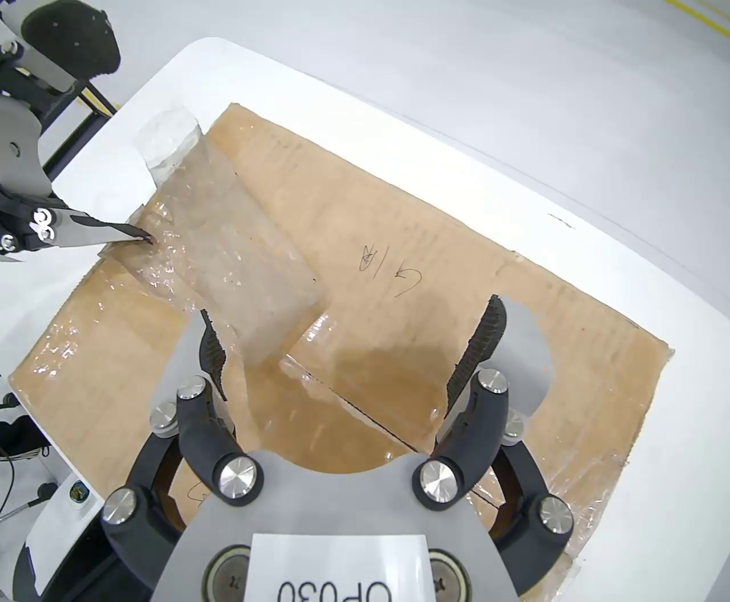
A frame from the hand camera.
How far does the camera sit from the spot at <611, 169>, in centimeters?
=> 102.4 cm
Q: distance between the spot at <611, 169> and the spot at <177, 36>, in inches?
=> 89.1 in
